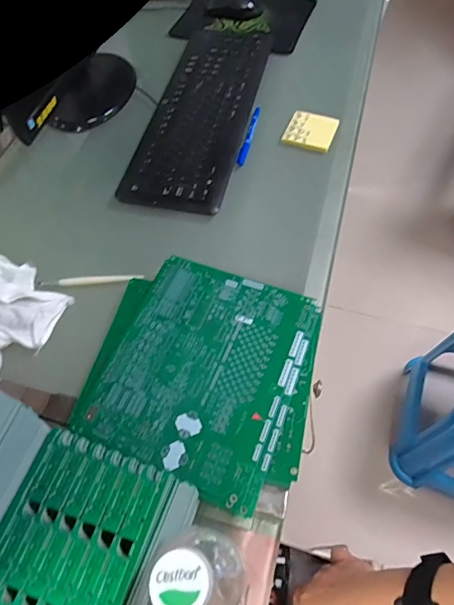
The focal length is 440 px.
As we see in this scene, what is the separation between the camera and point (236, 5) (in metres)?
0.909

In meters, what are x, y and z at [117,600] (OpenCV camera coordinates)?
(-0.061, 0.167, 0.245)

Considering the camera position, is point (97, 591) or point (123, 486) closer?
point (97, 591)

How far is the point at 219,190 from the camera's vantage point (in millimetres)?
652

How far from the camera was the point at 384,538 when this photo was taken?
3.582 ft

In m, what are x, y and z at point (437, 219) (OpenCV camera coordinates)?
(0.726, -0.287, 1.511)

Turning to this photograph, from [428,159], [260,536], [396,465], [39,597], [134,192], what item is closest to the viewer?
[39,597]

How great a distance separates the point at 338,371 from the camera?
130.0 cm

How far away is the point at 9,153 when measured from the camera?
0.723m

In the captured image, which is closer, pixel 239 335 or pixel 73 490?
pixel 73 490

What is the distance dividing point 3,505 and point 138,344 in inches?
10.44

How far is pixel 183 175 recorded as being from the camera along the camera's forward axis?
0.663 m

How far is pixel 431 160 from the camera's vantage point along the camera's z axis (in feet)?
5.757

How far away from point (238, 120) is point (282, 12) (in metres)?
0.347

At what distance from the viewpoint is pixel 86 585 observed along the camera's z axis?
9.69 inches

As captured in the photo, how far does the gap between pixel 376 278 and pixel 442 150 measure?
2.143ft

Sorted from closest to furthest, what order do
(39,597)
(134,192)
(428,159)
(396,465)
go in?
1. (39,597)
2. (134,192)
3. (396,465)
4. (428,159)

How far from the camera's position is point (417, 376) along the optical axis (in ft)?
3.903

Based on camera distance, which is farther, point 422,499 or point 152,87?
point 422,499

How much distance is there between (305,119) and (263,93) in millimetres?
93

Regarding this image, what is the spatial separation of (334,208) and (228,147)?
19.7cm

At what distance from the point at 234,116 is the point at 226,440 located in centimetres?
52.6

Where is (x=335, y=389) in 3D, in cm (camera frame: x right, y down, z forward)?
(31.8, 25.5, 128.5)
